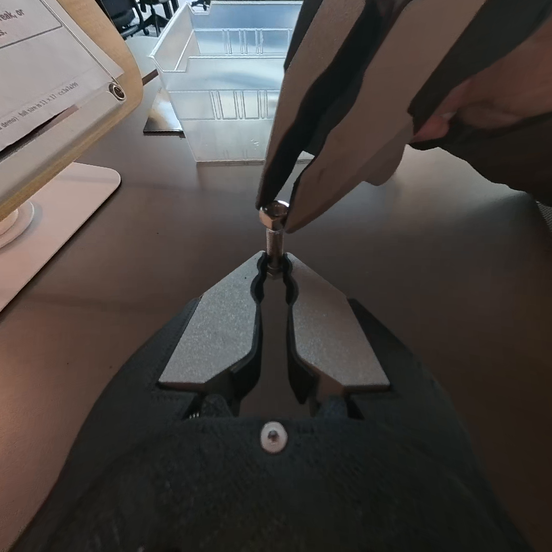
3D distance between the spot at pixel (307, 166) and the spot at pixel (291, 367) (inches): 3
depth to the spot at pixel (9, 16) (inches): 6
measured depth of the spot at pixel (228, 195) (inches): 10
depth of the spot at pixel (291, 367) (inches): 3
the spot at pixel (205, 535) or the spot at pixel (254, 109) in front: spot at pixel (205, 535)
